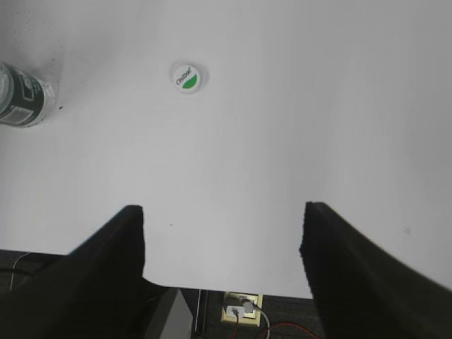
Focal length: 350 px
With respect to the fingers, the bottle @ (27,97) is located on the left.
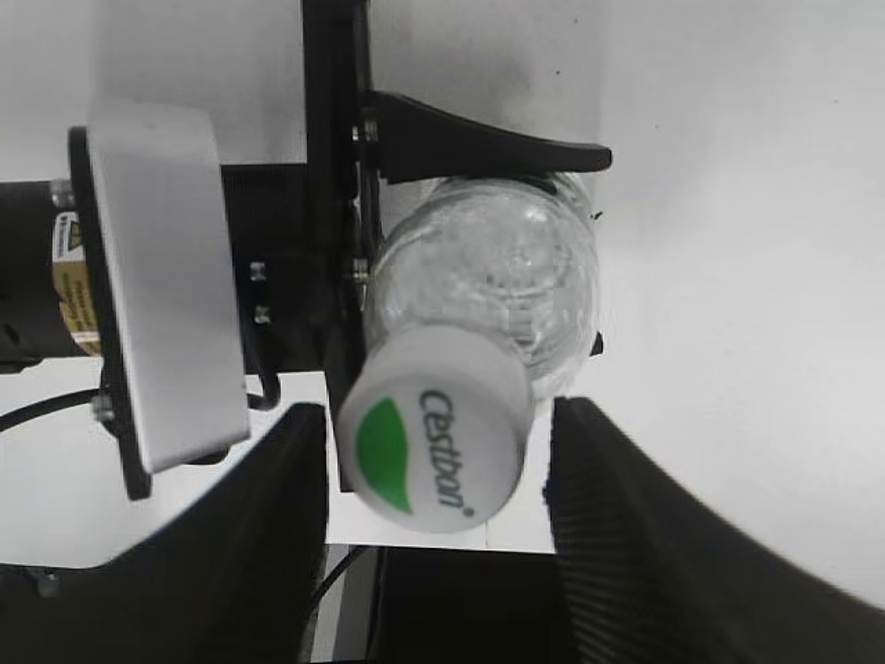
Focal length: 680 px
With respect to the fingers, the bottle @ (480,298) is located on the right.
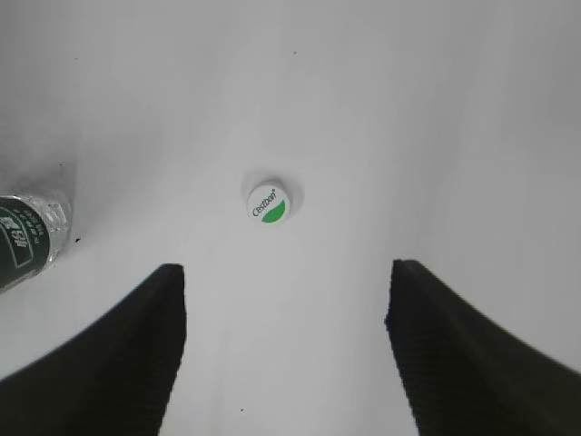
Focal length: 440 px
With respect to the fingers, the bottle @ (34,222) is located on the left.
